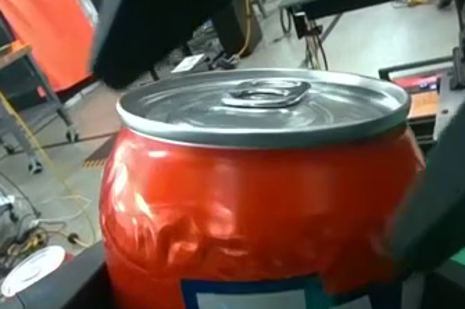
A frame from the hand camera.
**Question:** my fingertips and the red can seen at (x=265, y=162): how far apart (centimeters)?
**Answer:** 4.6cm

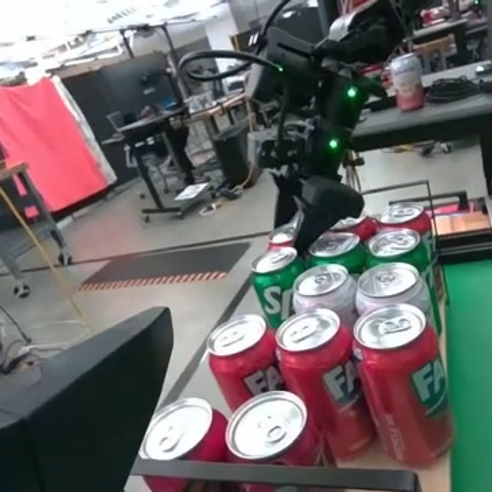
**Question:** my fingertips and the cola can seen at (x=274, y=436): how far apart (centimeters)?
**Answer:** 19.0cm

